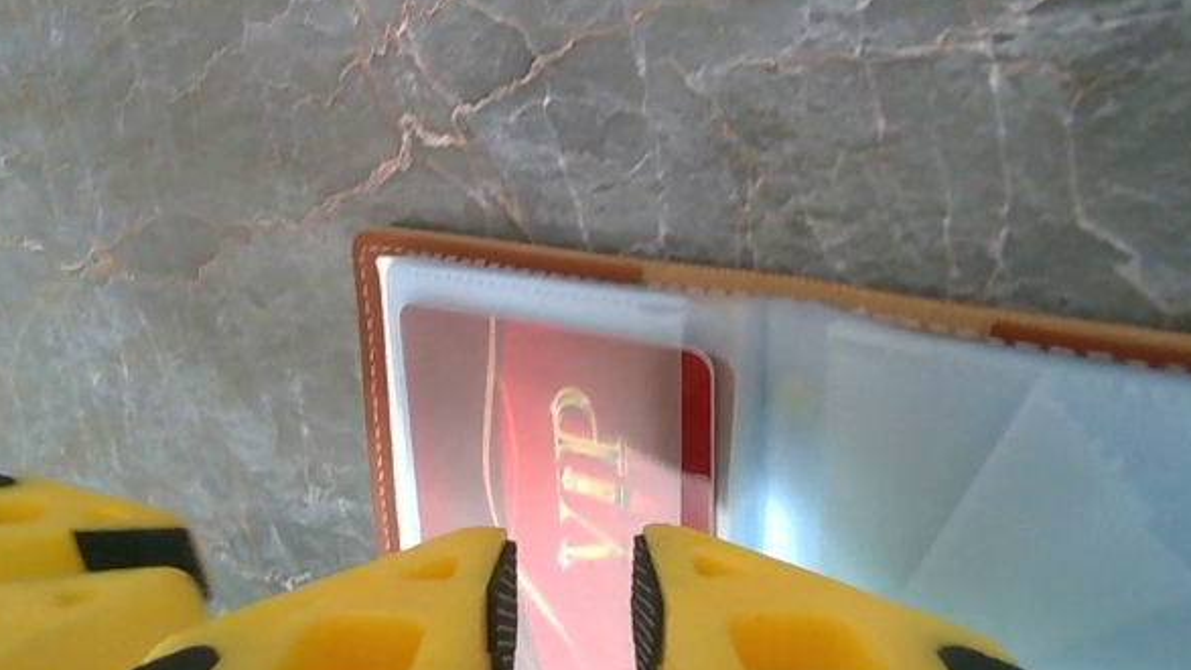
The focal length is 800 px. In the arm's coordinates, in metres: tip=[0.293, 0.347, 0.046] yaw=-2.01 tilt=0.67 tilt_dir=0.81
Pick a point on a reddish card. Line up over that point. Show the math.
Reddish card: at (567, 439)
Where the gripper would land: (659, 490)
Gap right in the picture ≈ -0.016 m
Gap up in the picture ≈ 0.004 m
Picture right, in the arm's axes = (cos(yaw), sin(yaw)) = (cos(-2.01), sin(-2.01)) = (-0.425, -0.905)
Picture up, in the arm's axes = (-sin(yaw), cos(yaw)) = (0.905, -0.425)
Move = gap right · picture right + gap up · picture up = -0.016 · (-0.425, -0.905) + 0.004 · (0.905, -0.425) = (0.010, 0.013) m
Goal = tip + move = (0.293, 0.347) + (0.010, 0.013) = (0.303, 0.360) m
Length of the move = √(0.010² + 0.013²) = 0.016 m
Already lined up (within 0.02 m)? 0.016 < 0.02, so yes
